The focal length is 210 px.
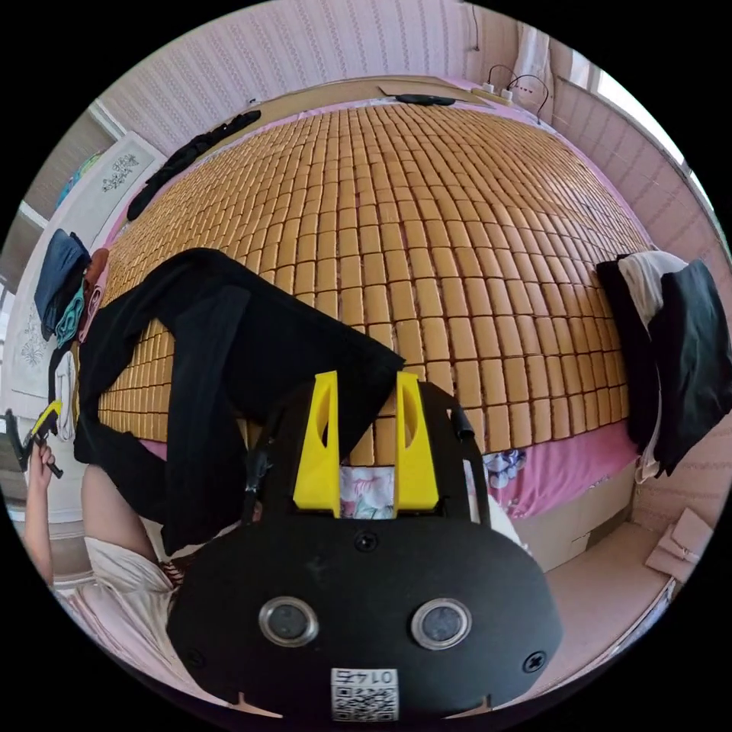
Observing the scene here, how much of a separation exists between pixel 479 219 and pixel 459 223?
33 mm

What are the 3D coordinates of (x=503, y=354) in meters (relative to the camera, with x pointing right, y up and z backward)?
(0.136, 0.019, -0.181)

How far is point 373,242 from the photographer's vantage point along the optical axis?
8.73 inches

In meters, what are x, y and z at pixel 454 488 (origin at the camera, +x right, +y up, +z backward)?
(0.030, -0.037, -0.060)

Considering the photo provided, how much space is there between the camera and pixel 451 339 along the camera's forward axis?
0.19 metres

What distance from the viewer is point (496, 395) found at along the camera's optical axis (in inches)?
6.97

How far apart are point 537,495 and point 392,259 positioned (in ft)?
0.97

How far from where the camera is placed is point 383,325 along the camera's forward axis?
202 mm

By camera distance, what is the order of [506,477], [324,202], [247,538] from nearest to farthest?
[247,538] → [506,477] → [324,202]

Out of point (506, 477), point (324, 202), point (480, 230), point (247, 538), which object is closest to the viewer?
point (247, 538)

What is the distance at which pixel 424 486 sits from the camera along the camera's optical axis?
62 millimetres

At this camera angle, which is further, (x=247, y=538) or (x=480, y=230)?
(x=480, y=230)

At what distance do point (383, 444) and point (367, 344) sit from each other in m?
0.09

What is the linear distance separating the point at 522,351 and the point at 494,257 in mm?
112

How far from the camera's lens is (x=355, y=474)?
0.615ft

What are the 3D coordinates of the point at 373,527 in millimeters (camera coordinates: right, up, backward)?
(3, -40, -47)

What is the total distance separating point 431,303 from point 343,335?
0.301 feet

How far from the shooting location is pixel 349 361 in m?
0.19

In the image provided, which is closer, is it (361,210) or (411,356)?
(411,356)

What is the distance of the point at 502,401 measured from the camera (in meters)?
0.17

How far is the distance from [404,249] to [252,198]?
31.6 centimetres

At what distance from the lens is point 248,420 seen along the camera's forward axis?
0.677 feet

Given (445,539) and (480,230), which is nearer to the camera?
(445,539)
